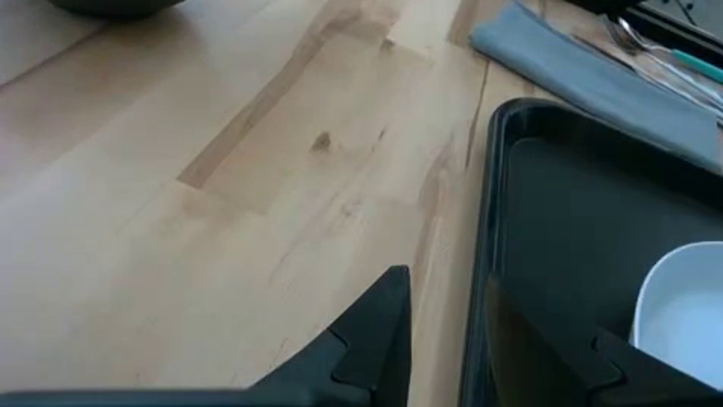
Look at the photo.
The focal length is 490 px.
Pixel (615, 15) is more remote from the camera than pixel (480, 265) by 34.4 cm.
Checking pixel (700, 28) against pixel (556, 383), the one with less depth is pixel (556, 383).
Looking at pixel (269, 228) and pixel (479, 113), what sits nearer the lens is pixel (269, 228).
The distance separating pixel (615, 15) and pixel (269, 228) is roughly 55.0 cm.
